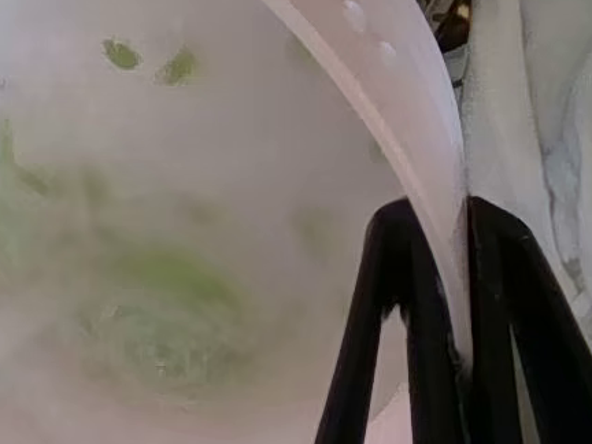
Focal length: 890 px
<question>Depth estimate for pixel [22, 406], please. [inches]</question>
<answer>approx. 8.1 inches</answer>
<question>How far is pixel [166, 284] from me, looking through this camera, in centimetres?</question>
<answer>approx. 19.8 centimetres</answer>
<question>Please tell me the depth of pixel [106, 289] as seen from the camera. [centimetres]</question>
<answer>approx. 20.3 centimetres</answer>
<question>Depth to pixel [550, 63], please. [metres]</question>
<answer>approx. 0.352 metres</answer>
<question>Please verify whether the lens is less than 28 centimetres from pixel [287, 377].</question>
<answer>yes</answer>
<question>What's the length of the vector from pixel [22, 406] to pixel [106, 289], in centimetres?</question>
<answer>approx. 3.3 centimetres</answer>
